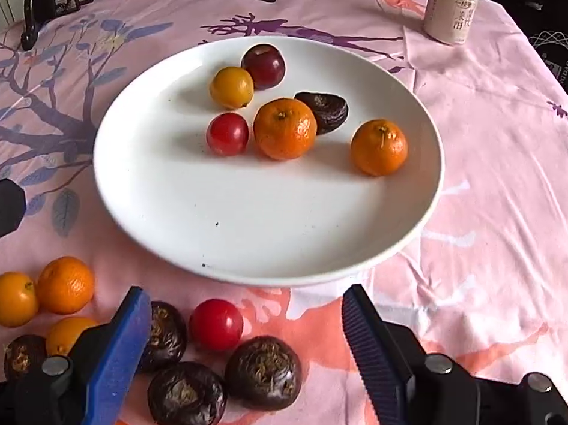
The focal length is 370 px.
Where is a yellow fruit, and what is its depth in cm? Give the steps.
Location: (232, 87)
Endpoints: (221, 68), (241, 108)
Size in the image = sqrt((241 - 221)^2 + (108 - 68)^2) = 45 px
Physical size: about 3.8 cm
Distance from the camera = focal length * physical size / size in the image = 370 * 3.8 / 45 = 31.2 cm
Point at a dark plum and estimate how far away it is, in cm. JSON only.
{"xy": [263, 66], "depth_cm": 30.2}
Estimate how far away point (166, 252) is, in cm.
20.0
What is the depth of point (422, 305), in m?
0.203
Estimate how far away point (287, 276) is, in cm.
20.4
